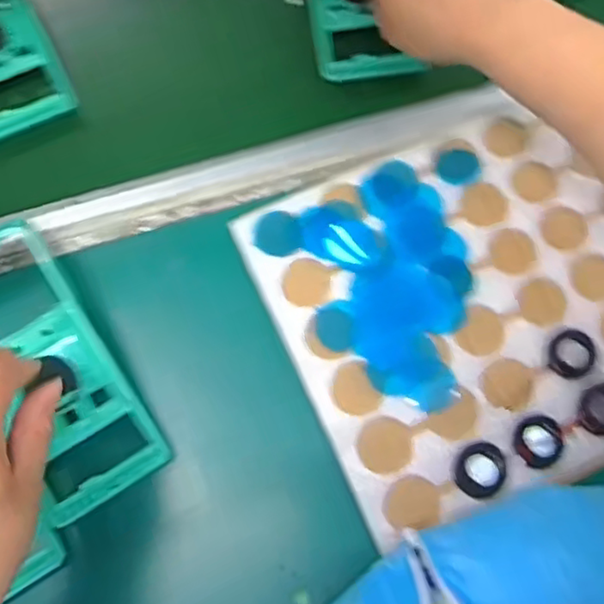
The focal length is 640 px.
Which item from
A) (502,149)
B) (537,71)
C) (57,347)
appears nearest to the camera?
(537,71)

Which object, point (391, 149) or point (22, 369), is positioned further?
point (391, 149)

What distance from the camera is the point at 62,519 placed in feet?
1.293

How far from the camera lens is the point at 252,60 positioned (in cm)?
51.8

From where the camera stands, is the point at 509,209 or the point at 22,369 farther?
the point at 509,209

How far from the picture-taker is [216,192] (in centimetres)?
48.0

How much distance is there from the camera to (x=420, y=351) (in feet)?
1.382

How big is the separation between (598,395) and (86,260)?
35.5 cm

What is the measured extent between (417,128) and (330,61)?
3.37 inches

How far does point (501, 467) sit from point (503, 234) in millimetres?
160

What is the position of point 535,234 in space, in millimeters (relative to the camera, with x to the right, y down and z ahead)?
(162, -47, 442)

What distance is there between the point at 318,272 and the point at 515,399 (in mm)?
153

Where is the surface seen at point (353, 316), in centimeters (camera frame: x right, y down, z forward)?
(3.4, 1.0, 42.8)

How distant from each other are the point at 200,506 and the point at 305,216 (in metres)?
0.209

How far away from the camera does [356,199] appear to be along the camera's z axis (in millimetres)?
450

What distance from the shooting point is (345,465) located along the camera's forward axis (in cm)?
40.3

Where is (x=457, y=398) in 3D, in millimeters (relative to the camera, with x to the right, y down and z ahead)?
(100, 62, 411)

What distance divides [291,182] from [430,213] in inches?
4.19

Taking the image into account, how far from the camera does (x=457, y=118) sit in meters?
0.479

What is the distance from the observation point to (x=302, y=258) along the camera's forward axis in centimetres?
43.8

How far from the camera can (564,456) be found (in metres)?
0.403

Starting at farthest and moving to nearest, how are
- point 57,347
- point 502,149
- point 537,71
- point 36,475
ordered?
point 502,149 → point 57,347 → point 537,71 → point 36,475
